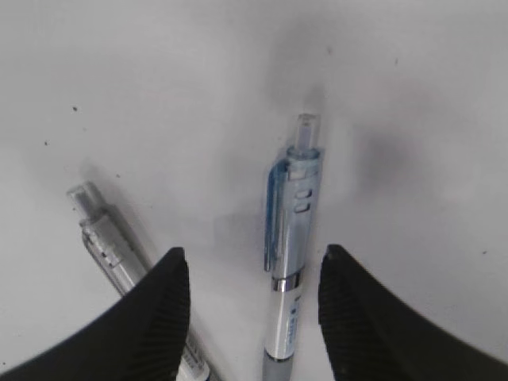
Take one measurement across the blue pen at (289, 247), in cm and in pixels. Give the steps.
True size ≈ 1.5 cm
Endpoints: (264, 243), (307, 250)
Size in the image = √((307 − 264)² + (250 − 243)²) = 44 px
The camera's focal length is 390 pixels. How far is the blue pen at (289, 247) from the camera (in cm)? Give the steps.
Distance = focal length × true size / size in the image = 390 × 1.5 / 44 = 13.3 cm
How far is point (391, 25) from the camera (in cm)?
11.1
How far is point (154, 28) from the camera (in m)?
0.12
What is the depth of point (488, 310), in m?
0.15
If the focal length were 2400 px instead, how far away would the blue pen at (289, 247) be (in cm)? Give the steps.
Distance = focal length × true size / size in the image = 2400 × 1.5 / 44 = 81.8 cm
